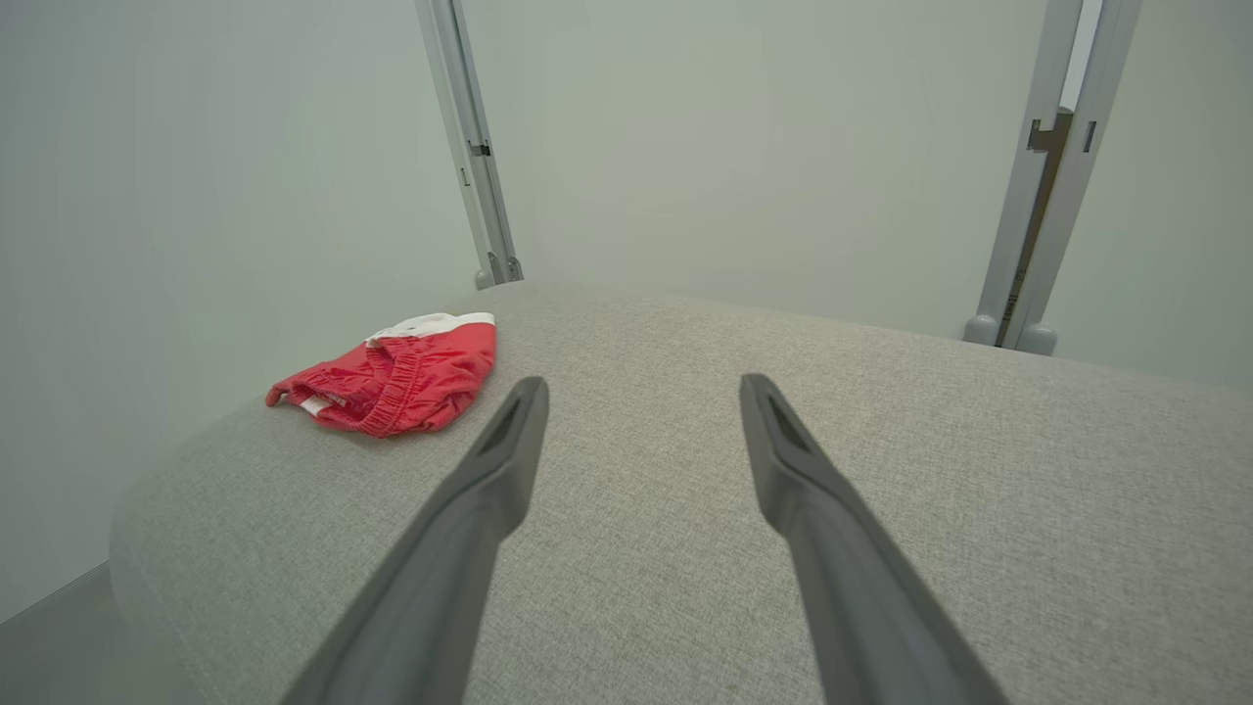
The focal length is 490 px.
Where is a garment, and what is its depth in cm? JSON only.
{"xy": [397, 377], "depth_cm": 35.7}
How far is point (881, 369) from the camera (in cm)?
36.7
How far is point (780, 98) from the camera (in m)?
0.724
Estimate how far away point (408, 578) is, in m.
0.063
